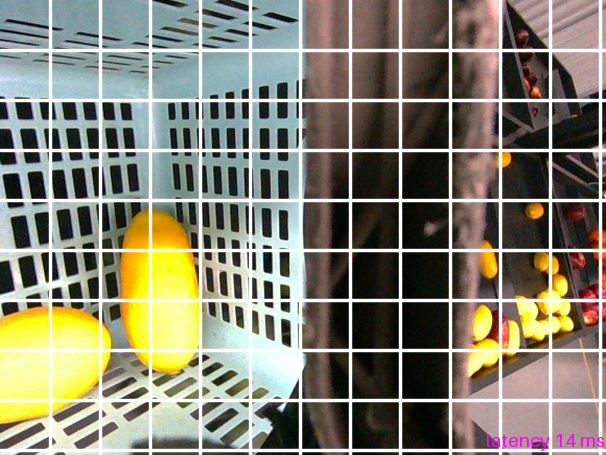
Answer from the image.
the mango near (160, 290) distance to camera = 276 millimeters
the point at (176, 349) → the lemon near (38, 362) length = 79 millimeters
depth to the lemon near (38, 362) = 236 millimeters
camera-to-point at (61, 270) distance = 289 millimeters
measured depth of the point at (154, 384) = 284 millimeters
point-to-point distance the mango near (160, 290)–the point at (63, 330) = 59 millimeters
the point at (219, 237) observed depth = 308 millimeters
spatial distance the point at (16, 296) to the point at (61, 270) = 30 millimeters
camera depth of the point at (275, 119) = 256 millimeters
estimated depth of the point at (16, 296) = 272 millimeters
